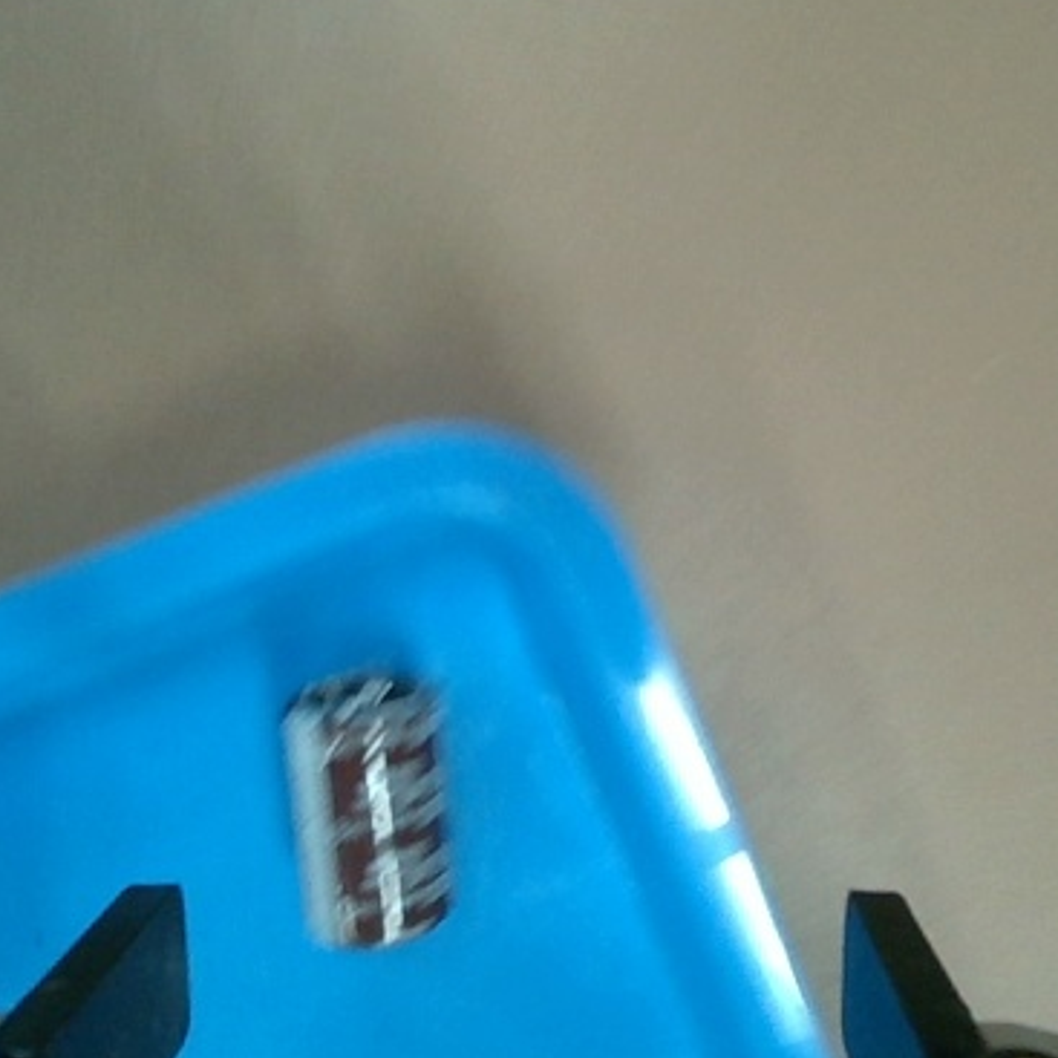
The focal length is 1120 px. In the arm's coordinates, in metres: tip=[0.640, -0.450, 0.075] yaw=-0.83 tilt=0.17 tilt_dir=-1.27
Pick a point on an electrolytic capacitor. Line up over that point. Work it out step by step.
Electrolytic capacitor: pixel (361, 733)
Spot straight below the gripper: (484, 769)
Error right in the picture ≈ -0.023 m
Error up in the picture ≈ 0.017 m
Picture right, in the arm's axes = (cos(yaw), sin(yaw)) = (cos(-0.83), sin(-0.83)) = (0.675, -0.738)
Picture up, in the arm's axes = (-sin(yaw), cos(yaw)) = (0.738, 0.675)
Move = error right · picture right + error up · picture up = -0.023 · (0.675, -0.738) + 0.017 · (0.738, 0.675) = (-0.003, 0.028) m
New position = tip + move = (0.640, -0.450) + (-0.003, 0.028) = (0.637, -0.422) m
Distance to move = √((-0.003)² + 0.028²) = 0.028 m
Lined up already (within 0.02 m)? 0.028 ≥ 0.02, so no
